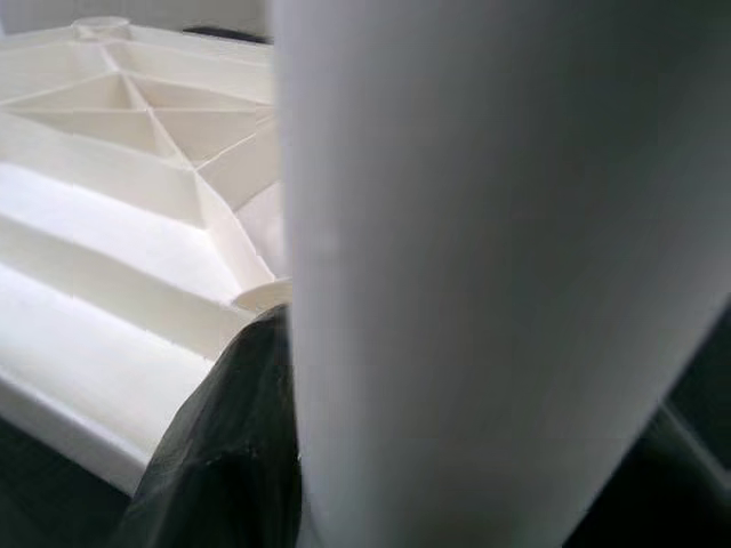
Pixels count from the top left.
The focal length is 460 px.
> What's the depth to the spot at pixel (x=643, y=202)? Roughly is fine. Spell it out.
five centimetres
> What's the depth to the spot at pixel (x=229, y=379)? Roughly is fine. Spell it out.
six centimetres
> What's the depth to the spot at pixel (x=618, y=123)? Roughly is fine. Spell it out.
five centimetres
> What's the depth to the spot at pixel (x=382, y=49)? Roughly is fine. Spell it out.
five centimetres
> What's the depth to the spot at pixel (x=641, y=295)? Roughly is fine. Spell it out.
six centimetres
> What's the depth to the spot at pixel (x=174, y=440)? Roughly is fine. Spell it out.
six centimetres
